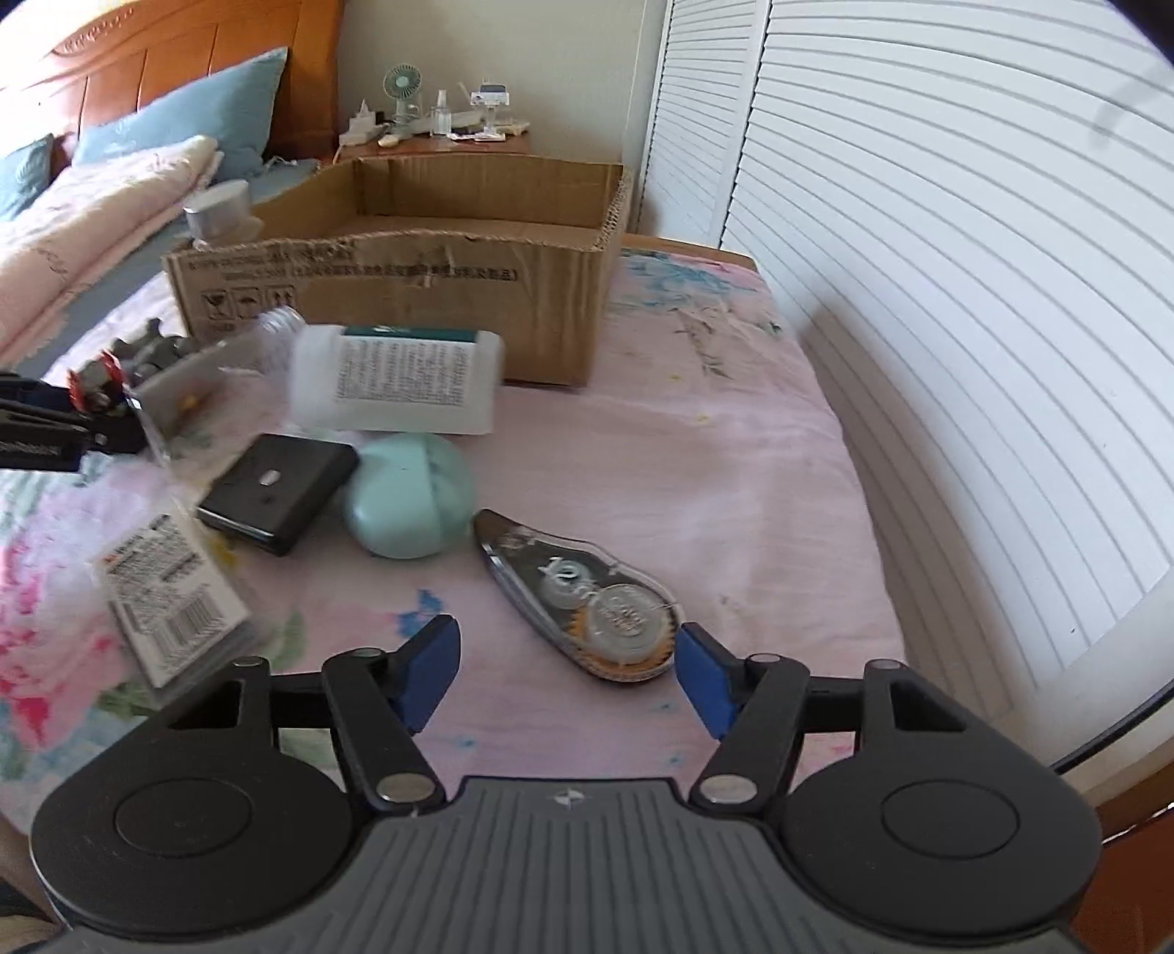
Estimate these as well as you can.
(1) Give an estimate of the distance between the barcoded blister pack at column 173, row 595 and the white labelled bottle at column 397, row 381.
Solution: My estimate is 0.118 m.
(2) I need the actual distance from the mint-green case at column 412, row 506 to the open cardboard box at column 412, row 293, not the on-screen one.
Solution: I get 0.113 m.
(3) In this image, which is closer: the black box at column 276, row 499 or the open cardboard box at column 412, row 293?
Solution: Going with the black box.
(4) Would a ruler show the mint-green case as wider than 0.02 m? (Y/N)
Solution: Y.
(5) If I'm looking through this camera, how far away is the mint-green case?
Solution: I'd say 0.188 m.
